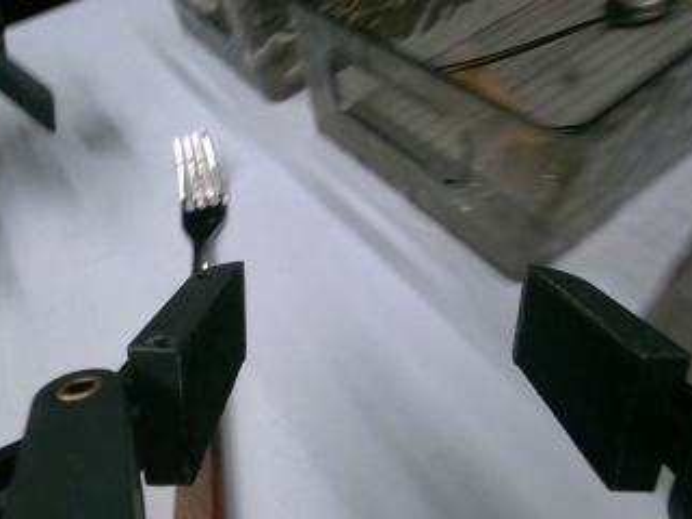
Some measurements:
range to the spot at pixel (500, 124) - 14.6 cm
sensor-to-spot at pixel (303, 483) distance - 15.6 cm
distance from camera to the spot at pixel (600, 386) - 7.6 cm
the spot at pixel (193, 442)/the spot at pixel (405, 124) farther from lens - The spot at pixel (405, 124)
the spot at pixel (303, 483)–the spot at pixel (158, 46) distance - 34.1 cm
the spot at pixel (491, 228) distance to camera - 18.3 cm
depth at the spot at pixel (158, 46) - 35.9 cm
